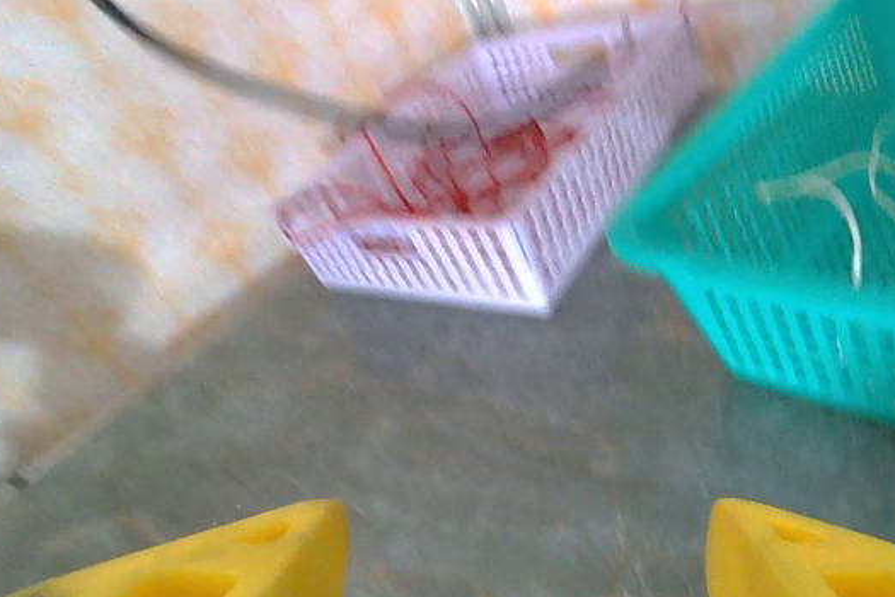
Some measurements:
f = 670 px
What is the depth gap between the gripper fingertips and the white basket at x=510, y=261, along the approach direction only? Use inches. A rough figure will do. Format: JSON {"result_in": 12}
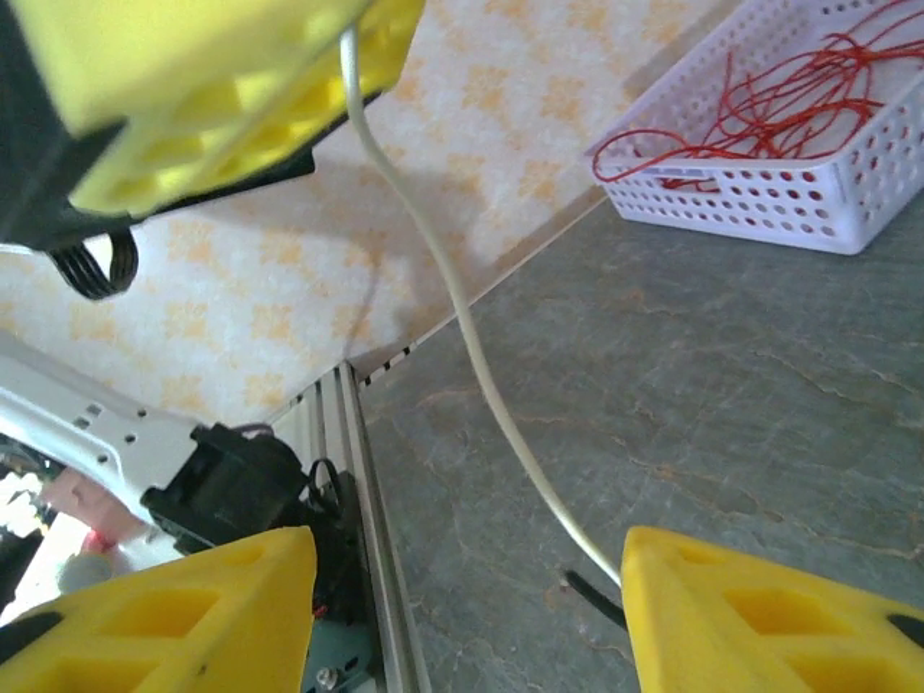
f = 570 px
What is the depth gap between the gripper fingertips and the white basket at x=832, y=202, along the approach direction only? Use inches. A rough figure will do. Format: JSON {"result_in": 11}
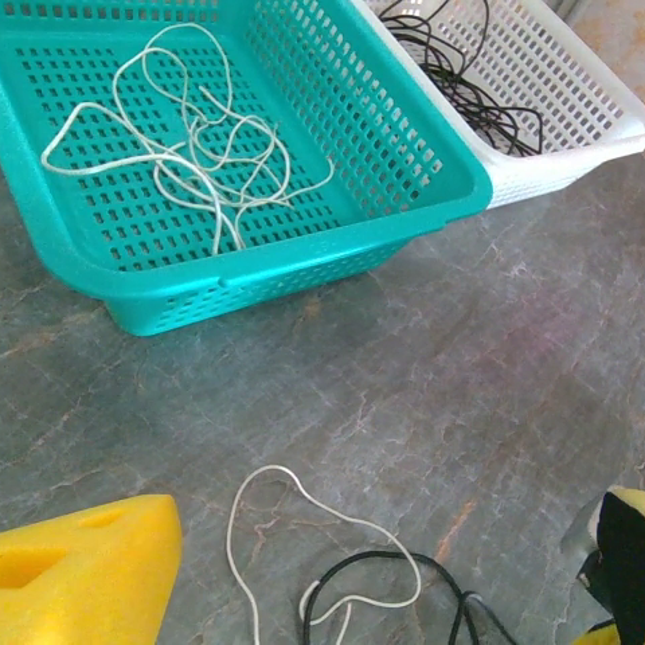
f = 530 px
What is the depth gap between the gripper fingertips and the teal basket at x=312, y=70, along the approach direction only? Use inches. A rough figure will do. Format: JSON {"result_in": 16}
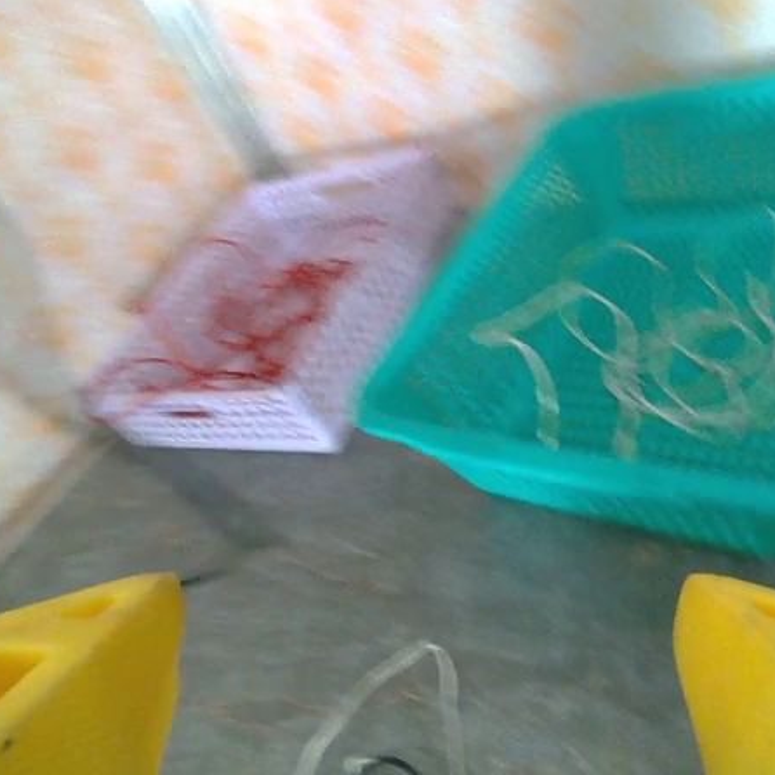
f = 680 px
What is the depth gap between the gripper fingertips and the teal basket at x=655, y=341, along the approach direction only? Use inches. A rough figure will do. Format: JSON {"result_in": 14}
